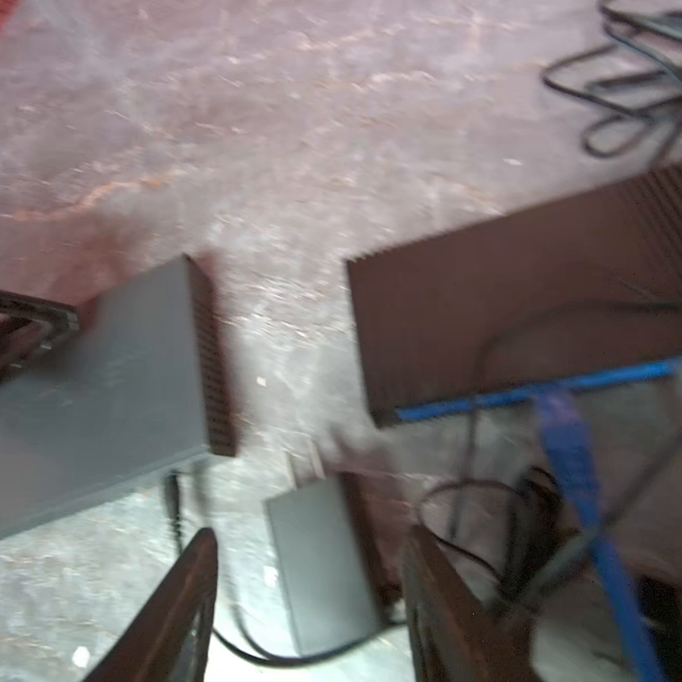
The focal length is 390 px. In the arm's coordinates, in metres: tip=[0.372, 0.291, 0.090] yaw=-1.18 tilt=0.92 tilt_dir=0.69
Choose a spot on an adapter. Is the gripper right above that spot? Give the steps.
Adapter: at (320, 567)
Spot straight below the gripper: (350, 534)
Offset right in the image ≈ -0.012 m
Offset up in the image ≈ -0.010 m
Image right, in the arm's axes = (cos(yaw), sin(yaw)) = (cos(-1.18), sin(-1.18)) = (0.381, -0.925)
Image up, in the arm's axes = (-sin(yaw), cos(yaw)) = (0.925, 0.381)
Move = offset right × image right + offset up × image up = -0.012 × (0.381, -0.925) + (-0.010) × (0.925, 0.381) = (-0.014, 0.007) m
Goal = tip + move = (0.372, 0.291) + (-0.014, 0.007) = (0.358, 0.298) m
Distance to move = √((-0.014)² + 0.007²) = 0.016 m
Lined up (within 0.02 m)? 0.016 < 0.02, so yes
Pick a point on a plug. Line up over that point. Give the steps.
Plug: at (172, 502)
Spot straight below the gripper: (350, 534)
Offset right in the image ≈ -0.083 m
Offset up in the image ≈ 0.011 m
Image right, in the arm's axes = (cos(yaw), sin(yaw)) = (cos(-1.18), sin(-1.18)) = (0.381, -0.925)
Image up, in the arm's axes = (-sin(yaw), cos(yaw)) = (0.925, 0.381)
Move = offset right × image right + offset up × image up = -0.083 × (0.381, -0.925) + 0.011 × (0.925, 0.381) = (-0.021, 0.081) m
Goal = tip + move = (0.372, 0.291) + (-0.021, 0.081) = (0.351, 0.372) m
Distance to move = √((-0.021)² + 0.081²) = 0.084 m
Lined up before the move (within 0.02 m)? 0.084 ≥ 0.02, so no
